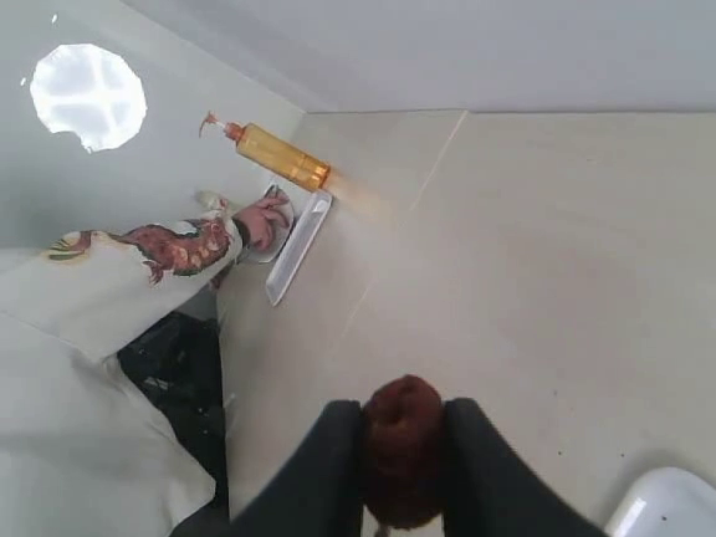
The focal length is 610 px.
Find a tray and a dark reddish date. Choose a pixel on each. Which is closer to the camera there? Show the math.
Tray: pixel (709, 536), depth ≈ 31.0 cm
Dark reddish date: pixel (404, 454), depth ≈ 10.2 cm
Comparison: 10.2 < 31.0
Answer: dark reddish date
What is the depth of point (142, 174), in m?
1.62
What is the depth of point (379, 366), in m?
0.70
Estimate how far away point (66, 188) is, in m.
1.58
